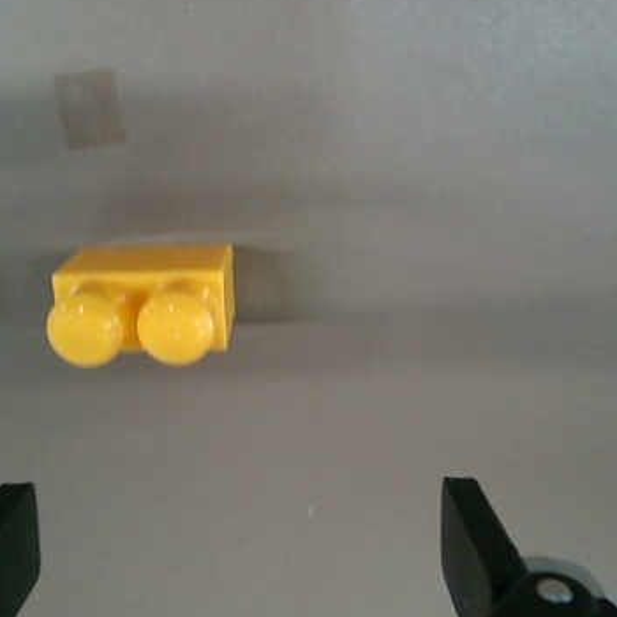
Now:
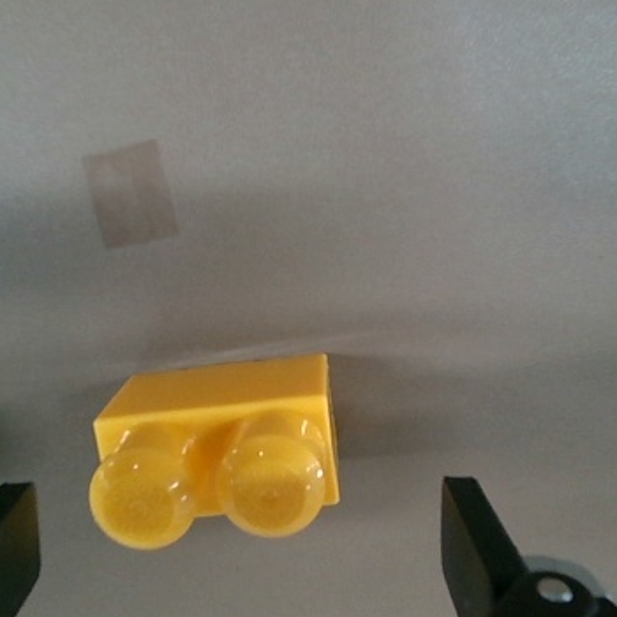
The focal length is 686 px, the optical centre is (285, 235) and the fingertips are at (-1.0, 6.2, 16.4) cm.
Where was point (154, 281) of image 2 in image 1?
[104, 177]
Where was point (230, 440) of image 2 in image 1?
[151, 296]
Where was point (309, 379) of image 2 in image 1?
[215, 260]
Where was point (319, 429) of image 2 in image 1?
[216, 295]
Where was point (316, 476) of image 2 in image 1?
[209, 327]
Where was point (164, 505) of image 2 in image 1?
[100, 337]
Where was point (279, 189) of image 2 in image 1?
[207, 117]
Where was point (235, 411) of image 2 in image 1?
[156, 277]
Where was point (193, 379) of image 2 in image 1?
[129, 253]
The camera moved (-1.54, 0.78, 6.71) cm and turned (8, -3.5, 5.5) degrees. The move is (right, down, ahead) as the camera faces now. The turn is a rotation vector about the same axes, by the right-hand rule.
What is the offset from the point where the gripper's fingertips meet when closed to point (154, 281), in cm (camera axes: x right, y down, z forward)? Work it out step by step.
In image 1: (104, 177)
Lens distortion: small
Without the rotation = (104, 177) rotated by (-8, 3.5, -5.5) degrees = (148, 288)
Parallax in y = 288 − 281 = 7 px, too small to triangulate
Estimated depth ≈ 21.4 cm
Right of the camera = (x − centre x) × depth ÷ focal length = (154 − 285) × 21.4 ÷ 686 = -4.1 cm
Down from the camera = (y − centre y) × depth ÷ focal length = (281 − 235) × 21.4 ÷ 686 = 1.4 cm
Offset = (right, down, depth) − fingertips = (-4.1, 1.4, 21.4) − (-1.0, 6.2, 16.4) = (-3.1, -4.8, 5.0) cm
Would closing now pinch that exact spot? no
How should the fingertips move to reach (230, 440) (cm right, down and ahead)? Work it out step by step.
In image 1: (151, 296)
Lens distortion: small
Without the rotation = (151, 296) rotated by (-8, 3.5, -5.5) degrees = (203, 404)
Parallax in y = 404 − 440 = -36 px
Pixels from centre = 404 − 235 = 169 px
Depth = (focal length × move down − pixels from centre × move ahead) ÷ parallax = (686 × 0.78 − 169 × 6.71) ÷ (-36) = (535.08 − 1133.99) ÷ (-36) = -598.91 ÷ (-36) = 16.6 cm
Right of the camera = (x − centre x) × depth ÷ focal length = (230 − 285) × 16.6 ÷ 686 = -1.3 cm
Down from the camera = (y − centre y) × depth ÷ focal length = (440 − 235) × 16.6 ÷ 686 = 5.0 cm
Offset = (right, down, depth) − fingertips = (-1.3, 5.0, 16.6) − (-1.0, 6.2, 16.4) = (-0.3, -1.2, 0.2) cm
Would closing now pinch that exact spot? maybe
